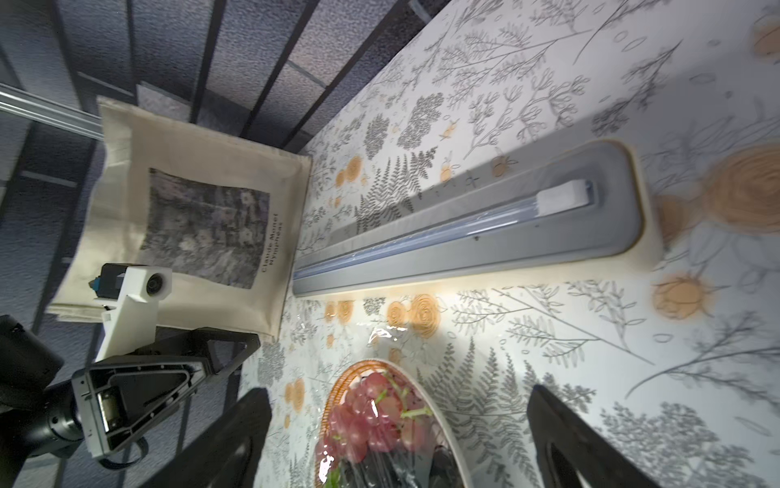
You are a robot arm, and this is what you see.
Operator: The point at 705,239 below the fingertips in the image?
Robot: No.
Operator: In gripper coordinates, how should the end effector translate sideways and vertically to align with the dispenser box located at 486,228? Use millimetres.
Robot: You'd move 53 millimetres right and 25 millimetres up.
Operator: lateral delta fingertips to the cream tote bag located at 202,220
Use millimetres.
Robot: My estimate is 292 millimetres left.
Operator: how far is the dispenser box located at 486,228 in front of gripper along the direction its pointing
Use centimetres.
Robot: I'd say 9 centimetres.
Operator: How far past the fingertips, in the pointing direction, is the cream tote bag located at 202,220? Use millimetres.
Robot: Estimated 320 millimetres.
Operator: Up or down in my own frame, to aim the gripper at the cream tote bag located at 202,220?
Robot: You'd move down.
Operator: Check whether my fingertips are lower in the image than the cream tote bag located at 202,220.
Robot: Yes.
